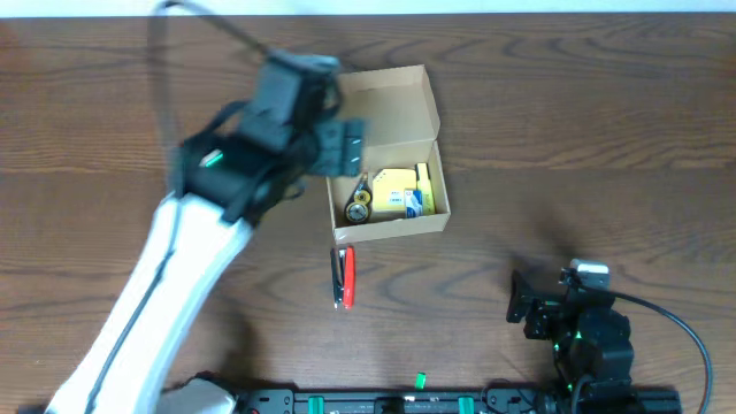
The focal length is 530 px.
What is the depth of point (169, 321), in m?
0.398
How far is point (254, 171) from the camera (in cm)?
41.8
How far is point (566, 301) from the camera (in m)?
0.719
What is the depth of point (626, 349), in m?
0.578
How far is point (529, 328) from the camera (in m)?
0.732
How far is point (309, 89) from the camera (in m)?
0.469
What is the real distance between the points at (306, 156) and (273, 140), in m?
0.072
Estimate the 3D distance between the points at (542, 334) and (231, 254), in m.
0.489
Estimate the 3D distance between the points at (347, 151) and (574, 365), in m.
0.387
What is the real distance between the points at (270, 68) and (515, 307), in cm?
48.4
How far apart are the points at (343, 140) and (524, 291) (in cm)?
34.2
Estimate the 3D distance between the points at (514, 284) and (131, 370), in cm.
56.5
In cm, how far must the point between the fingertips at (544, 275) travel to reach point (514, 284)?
5.6
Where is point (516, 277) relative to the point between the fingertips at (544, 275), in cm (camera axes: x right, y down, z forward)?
-5.2, -0.1, -3.3
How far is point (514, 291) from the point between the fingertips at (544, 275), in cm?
6.2
